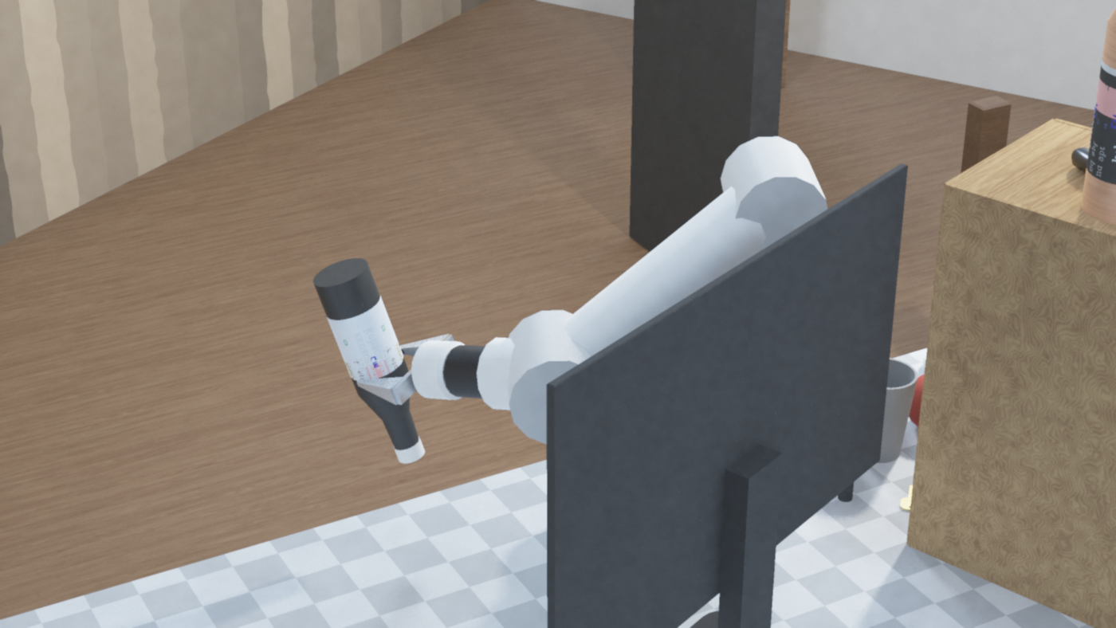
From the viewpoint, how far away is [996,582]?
2001 millimetres

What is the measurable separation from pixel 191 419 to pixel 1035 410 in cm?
222.4

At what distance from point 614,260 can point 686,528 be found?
273.8 centimetres

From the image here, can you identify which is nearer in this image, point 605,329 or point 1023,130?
point 605,329

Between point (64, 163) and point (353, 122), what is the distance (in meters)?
0.87

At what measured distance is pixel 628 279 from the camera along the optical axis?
6.140ft

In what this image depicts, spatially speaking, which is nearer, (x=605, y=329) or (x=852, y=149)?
(x=605, y=329)

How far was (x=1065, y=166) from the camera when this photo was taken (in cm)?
190.2

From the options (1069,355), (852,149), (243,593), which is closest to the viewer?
(1069,355)

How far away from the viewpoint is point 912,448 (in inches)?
88.33

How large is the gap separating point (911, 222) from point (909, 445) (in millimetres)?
2386

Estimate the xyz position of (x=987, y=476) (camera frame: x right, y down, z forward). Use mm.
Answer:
(447, 169, 1958)

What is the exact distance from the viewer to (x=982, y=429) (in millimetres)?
1941

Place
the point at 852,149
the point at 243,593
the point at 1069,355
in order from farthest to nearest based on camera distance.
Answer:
the point at 852,149
the point at 243,593
the point at 1069,355

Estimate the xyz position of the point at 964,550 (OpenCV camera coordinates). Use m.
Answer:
(0.436, 0.253, 2.014)

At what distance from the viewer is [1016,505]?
194.7 cm

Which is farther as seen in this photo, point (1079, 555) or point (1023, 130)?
point (1023, 130)

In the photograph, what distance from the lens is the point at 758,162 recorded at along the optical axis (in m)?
1.91

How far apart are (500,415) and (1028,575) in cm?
189.7

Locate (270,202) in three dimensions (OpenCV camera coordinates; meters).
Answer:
(-0.713, -0.276, 4.666)

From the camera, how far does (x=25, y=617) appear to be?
1952mm

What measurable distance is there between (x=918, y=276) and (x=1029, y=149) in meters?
2.39

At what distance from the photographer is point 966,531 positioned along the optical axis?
200.3cm
